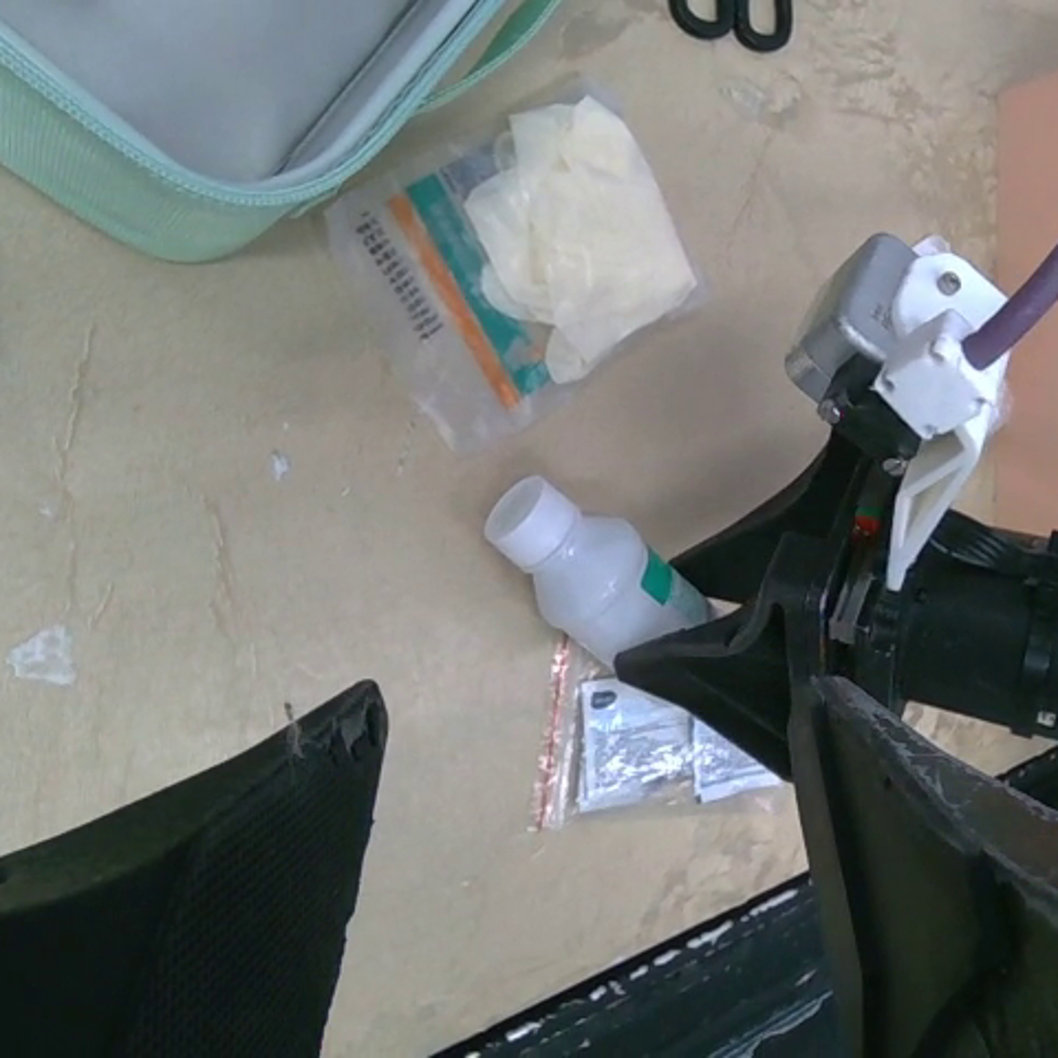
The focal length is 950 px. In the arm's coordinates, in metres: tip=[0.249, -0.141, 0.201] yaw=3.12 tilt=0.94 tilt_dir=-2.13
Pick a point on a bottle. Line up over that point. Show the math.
Bottle: pixel (618, 600)
Where the gripper would land: (283, 580)
Error right in the image ≈ 0.103 m
Error up in the image ≈ -0.010 m
Image right, in the arm's axes = (cos(yaw), sin(yaw)) = (cos(3.12), sin(3.12)) = (-1.000, 0.022)
Image up, in the arm's axes = (-sin(yaw), cos(yaw)) = (-0.022, -1.000)
Move = error right * image right + error up * image up = 0.103 * (-1.000, 0.022) + (-0.010) * (-0.022, -1.000) = (-0.103, 0.012) m
Goal = tip + move = (0.249, -0.141) + (-0.103, 0.012) = (0.146, -0.129) m
Distance to move = sqrt((-0.103)^2 + 0.012^2) = 0.104 m
Lined up already (within 0.02 m)? 0.104 >= 0.02, so no
